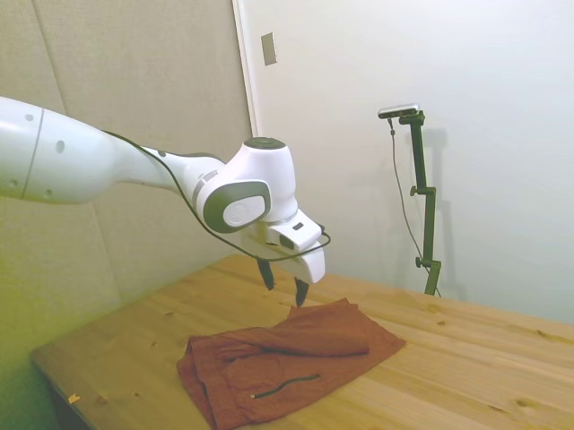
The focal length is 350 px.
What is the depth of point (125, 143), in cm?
50.7
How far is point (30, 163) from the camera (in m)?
0.371
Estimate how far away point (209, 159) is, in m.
0.616
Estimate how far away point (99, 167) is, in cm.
41.7
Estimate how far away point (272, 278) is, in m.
0.766
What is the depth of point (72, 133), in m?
0.396
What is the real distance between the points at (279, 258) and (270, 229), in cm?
8.5
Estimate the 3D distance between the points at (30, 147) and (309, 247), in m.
0.414
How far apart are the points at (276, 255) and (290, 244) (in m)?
0.084
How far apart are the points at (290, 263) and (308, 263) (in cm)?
5.7
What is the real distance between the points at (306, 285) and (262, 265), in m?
0.108
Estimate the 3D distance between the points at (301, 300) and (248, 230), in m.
0.178
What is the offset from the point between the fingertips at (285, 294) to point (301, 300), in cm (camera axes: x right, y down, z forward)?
3.3, 0.4, -3.9
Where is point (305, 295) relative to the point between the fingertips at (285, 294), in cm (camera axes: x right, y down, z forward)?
4.0, -0.7, -3.8
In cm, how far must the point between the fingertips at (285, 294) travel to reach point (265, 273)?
6.2
